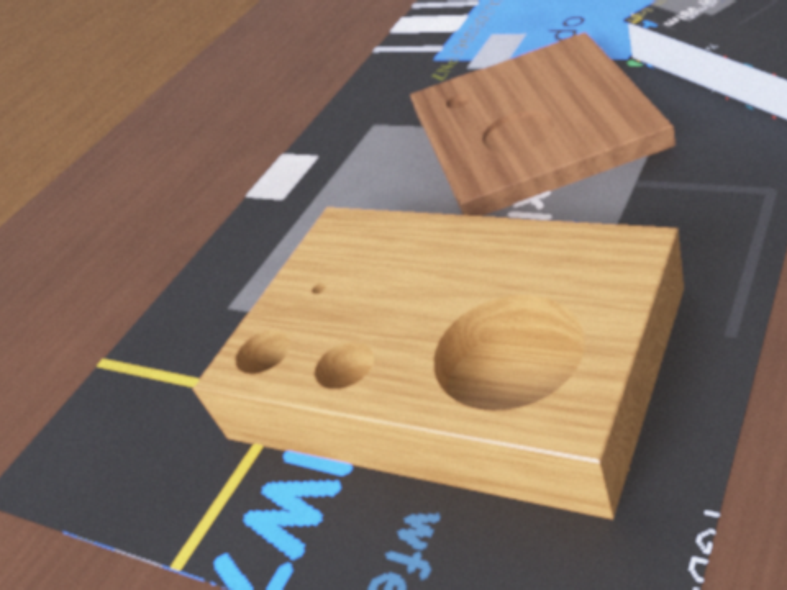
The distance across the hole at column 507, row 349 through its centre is 4.4 cm.
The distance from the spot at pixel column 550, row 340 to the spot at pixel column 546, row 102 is 14.1 cm.
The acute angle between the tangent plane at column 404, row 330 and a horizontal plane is 0 degrees.
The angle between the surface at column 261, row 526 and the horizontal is 0 degrees.
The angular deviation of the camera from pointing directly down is 50 degrees.
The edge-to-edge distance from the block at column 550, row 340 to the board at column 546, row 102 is 2.6 cm.
